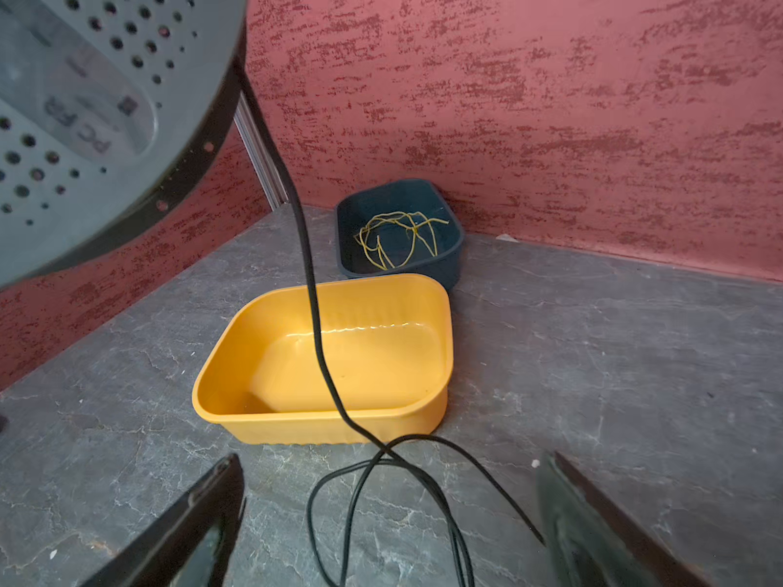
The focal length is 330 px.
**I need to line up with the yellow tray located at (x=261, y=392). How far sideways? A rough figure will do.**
5 in left

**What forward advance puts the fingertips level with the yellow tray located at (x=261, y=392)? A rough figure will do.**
9 in

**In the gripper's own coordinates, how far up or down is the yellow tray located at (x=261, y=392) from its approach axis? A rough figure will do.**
7 in down

